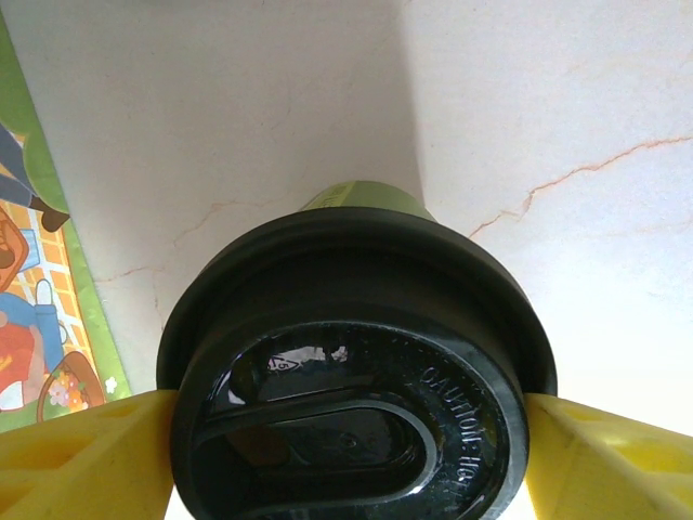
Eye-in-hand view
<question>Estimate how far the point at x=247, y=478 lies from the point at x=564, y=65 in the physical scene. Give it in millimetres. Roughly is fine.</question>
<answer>around 176mm</answer>
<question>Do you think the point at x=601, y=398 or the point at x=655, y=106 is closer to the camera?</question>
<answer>the point at x=655, y=106</answer>
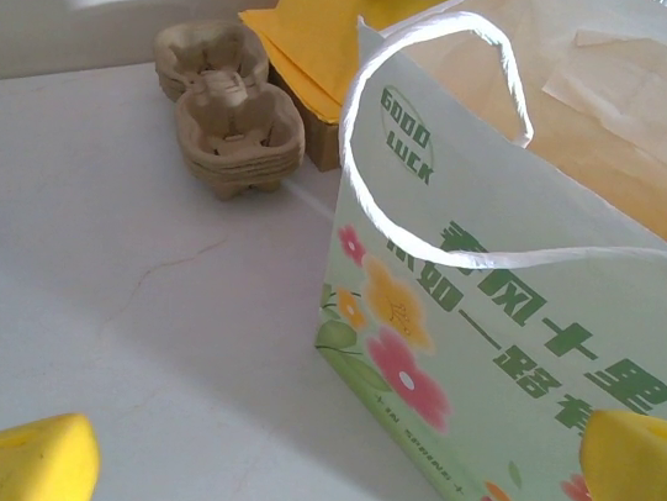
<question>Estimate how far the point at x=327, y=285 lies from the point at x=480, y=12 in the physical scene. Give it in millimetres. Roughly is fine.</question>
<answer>around 169mm</answer>
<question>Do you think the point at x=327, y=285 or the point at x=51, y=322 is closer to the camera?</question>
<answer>the point at x=327, y=285</answer>
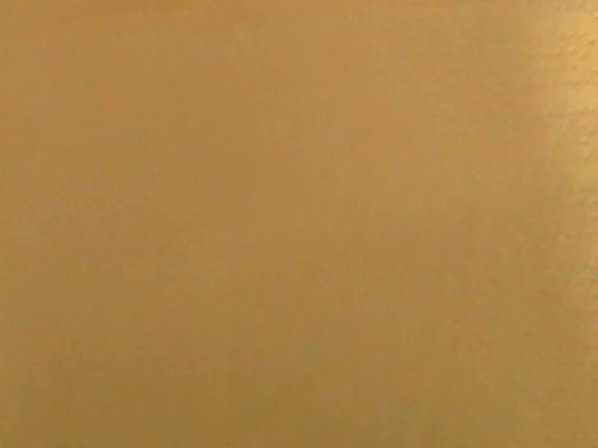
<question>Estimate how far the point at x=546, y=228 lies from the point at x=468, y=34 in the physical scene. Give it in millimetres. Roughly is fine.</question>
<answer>around 32mm</answer>
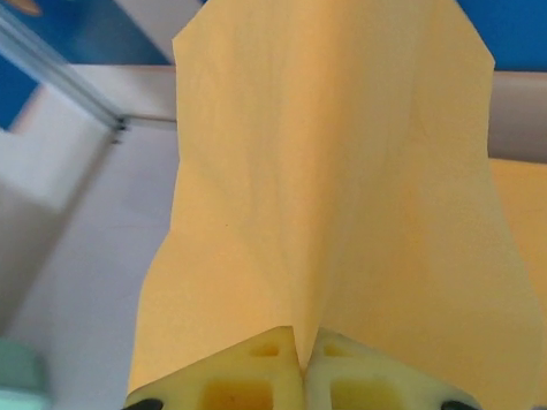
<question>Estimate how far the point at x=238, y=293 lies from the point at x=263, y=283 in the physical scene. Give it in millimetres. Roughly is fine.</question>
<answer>around 11mm</answer>
